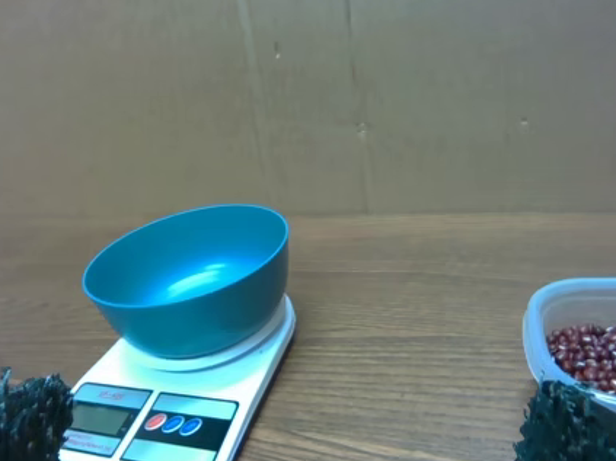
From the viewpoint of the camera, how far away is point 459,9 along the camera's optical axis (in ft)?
1.697

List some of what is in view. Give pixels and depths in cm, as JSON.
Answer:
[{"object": "white scale", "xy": [153, 422], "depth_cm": 33.1}, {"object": "blue bowl", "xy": [187, 279], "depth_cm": 45.7}, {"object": "cardboard wall", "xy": [350, 87], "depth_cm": 59.2}]

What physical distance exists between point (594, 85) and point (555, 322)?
326 mm

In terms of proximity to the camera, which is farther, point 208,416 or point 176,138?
point 176,138

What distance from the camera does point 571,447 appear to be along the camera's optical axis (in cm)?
8.3

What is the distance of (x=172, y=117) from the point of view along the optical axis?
0.688m

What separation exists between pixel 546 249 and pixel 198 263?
0.359 m

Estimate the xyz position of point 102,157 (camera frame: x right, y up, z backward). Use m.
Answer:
(-0.334, 0.118, -0.762)

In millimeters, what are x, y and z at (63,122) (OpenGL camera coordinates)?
(-395, 174, -755)

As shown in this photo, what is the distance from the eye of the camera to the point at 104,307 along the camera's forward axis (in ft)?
1.089

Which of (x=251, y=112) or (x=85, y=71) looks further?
(x=85, y=71)

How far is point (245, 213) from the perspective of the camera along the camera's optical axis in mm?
447

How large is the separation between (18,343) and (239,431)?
30.8 centimetres

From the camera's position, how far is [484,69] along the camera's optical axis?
1.754 feet

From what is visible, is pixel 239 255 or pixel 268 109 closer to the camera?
pixel 239 255

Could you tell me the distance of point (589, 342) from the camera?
0.298 m

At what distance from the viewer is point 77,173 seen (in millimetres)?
794

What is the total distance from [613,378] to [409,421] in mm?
127
